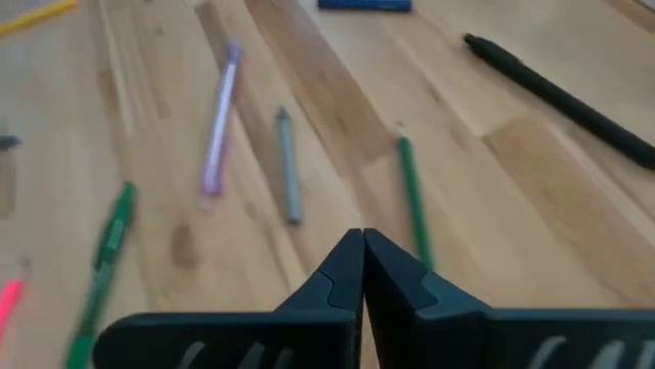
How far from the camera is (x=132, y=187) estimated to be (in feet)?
0.766

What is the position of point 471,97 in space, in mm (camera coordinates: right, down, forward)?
(90, -57, 216)

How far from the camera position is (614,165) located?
0.600ft

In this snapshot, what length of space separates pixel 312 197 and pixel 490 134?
11.6cm

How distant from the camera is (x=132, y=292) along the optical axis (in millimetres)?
203

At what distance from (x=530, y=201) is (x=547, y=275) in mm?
40

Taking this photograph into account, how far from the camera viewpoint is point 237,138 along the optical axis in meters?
0.236

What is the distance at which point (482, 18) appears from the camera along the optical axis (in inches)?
9.48

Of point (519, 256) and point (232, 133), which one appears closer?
point (519, 256)

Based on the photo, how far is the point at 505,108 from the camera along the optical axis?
209mm

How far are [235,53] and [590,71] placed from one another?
0.252 m

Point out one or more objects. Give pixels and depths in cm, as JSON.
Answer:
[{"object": "thin green pencil", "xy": [413, 203], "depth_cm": 19.3}, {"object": "black pen", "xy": [558, 97], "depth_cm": 20.2}, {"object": "grey pencil", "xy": [288, 167], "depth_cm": 21.8}, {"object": "green pen", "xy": [104, 268], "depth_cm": 20.8}, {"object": "lilac pen", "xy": [219, 119], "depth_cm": 24.1}]

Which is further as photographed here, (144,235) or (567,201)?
(144,235)

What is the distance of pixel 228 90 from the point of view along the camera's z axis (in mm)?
251

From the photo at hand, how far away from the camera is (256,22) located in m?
0.282

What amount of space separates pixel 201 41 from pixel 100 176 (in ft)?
0.452

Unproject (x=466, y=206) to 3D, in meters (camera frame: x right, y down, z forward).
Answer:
(0.075, 0.012, 0.188)

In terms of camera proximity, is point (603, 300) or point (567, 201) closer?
point (603, 300)
